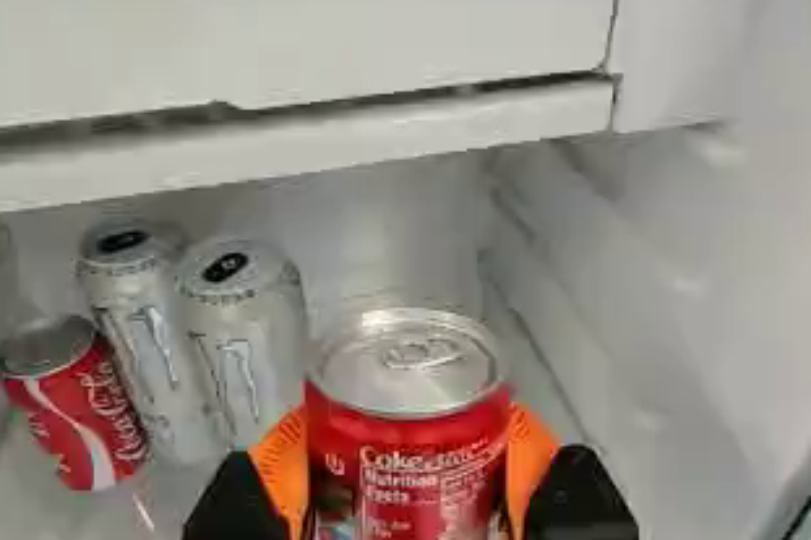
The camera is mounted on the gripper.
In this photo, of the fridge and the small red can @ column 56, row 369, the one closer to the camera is the fridge.
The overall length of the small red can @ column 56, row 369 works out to 10.9 centimeters.
